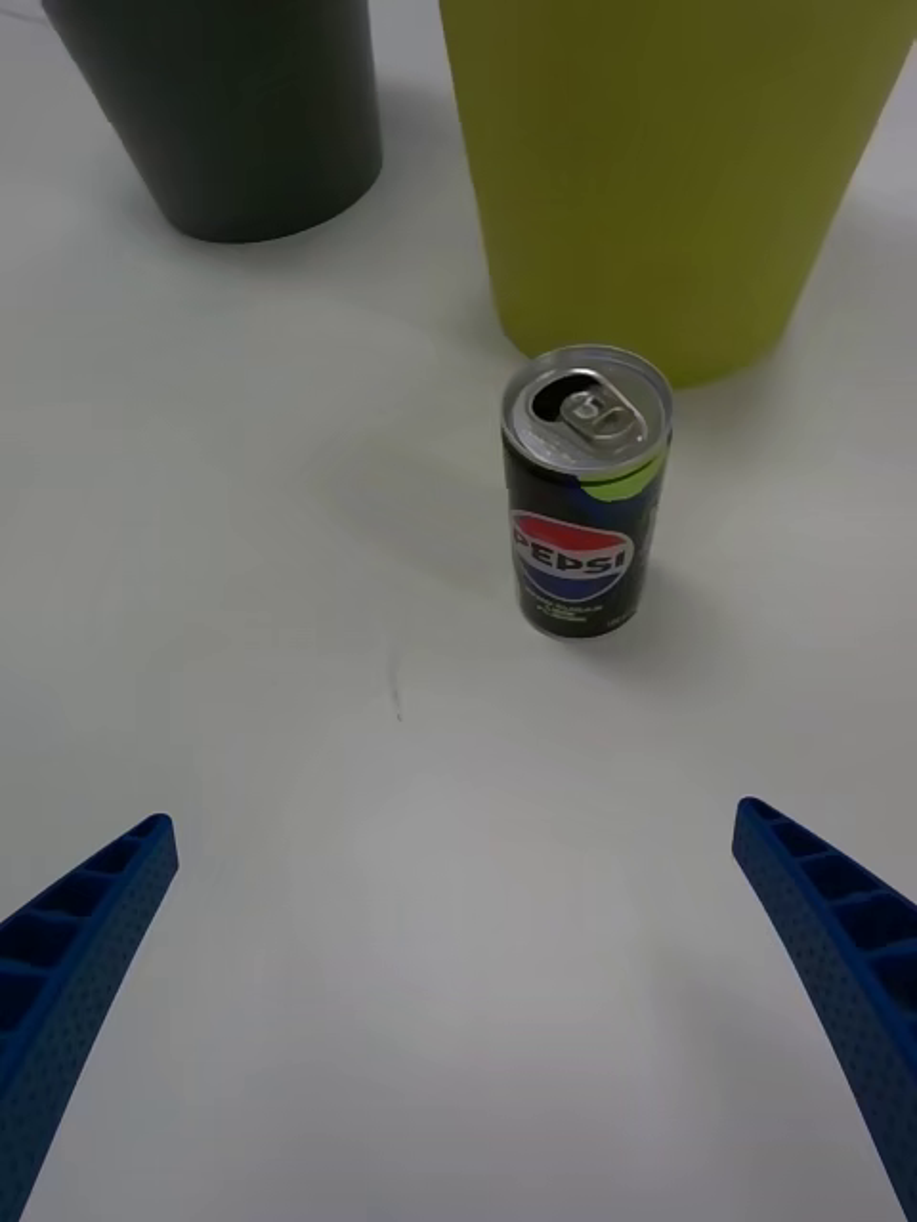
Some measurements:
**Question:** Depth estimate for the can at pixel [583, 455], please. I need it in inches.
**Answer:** It's about 8.5 in away.

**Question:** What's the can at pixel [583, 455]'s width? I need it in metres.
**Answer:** Something like 0.047 m.

